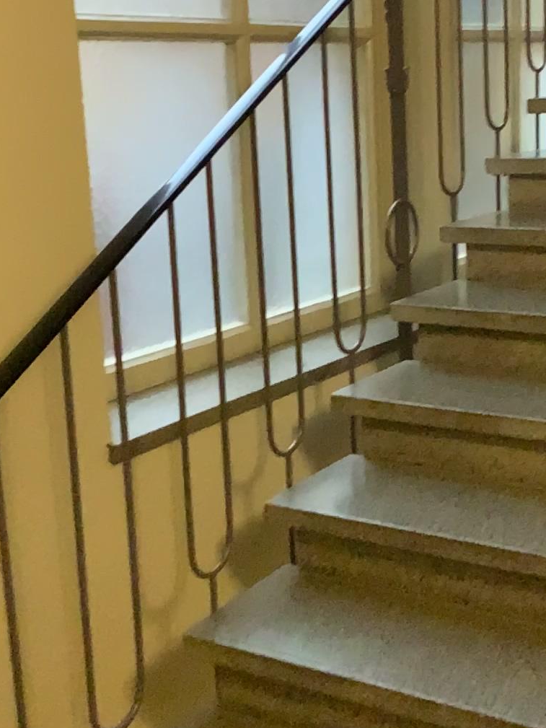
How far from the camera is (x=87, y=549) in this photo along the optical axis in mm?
2469

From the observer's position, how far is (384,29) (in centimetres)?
300

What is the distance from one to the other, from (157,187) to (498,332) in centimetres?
92

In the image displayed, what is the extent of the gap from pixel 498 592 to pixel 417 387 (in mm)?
617

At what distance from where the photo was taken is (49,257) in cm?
232

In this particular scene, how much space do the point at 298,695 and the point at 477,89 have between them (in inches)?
80.2

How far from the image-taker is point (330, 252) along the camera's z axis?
2.99 metres

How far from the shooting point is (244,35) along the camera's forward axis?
308 centimetres

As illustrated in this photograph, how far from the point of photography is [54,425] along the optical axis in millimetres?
2277

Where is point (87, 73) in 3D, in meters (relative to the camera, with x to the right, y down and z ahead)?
(-0.43, -0.67, 2.62)

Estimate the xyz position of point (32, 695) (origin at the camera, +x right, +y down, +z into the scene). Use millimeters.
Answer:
(-486, 671, 2395)

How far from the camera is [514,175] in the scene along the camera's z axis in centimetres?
348

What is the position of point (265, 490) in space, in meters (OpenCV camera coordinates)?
(-0.02, 0.32, 2.97)

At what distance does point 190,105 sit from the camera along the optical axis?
2.95 meters

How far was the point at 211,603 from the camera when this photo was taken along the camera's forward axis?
113 inches

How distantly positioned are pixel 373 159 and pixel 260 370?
701 millimetres
